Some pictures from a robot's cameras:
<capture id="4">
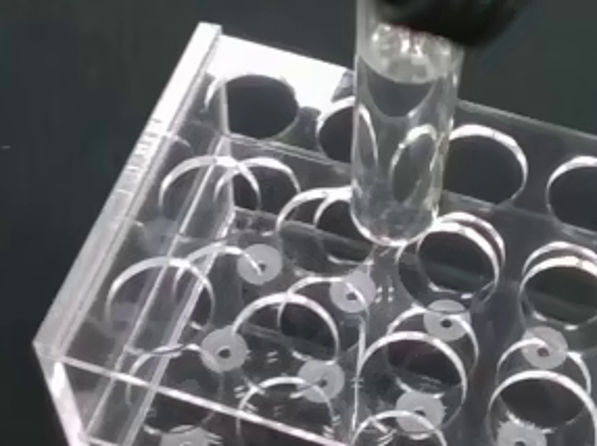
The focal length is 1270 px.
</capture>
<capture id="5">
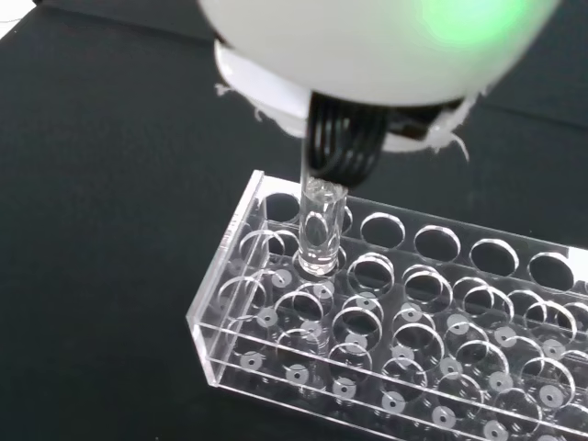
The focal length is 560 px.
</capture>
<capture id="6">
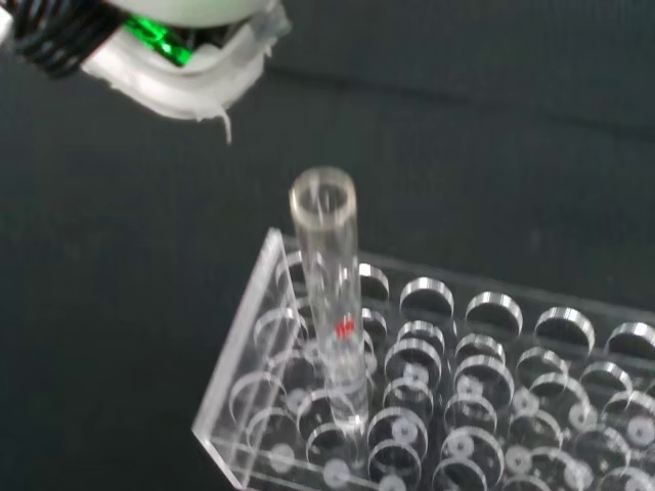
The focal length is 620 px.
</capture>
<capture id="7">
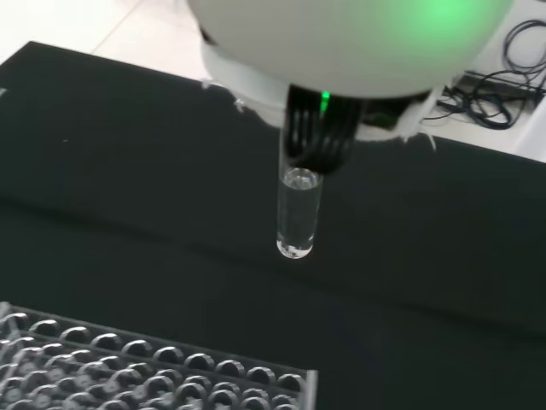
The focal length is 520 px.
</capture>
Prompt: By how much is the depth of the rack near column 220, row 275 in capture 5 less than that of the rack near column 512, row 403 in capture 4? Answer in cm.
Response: 5.9

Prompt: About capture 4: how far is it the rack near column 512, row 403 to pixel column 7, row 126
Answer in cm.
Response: 14.9

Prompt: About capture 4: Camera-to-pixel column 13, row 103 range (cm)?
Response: 34.2

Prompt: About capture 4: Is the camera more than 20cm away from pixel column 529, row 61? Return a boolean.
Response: True

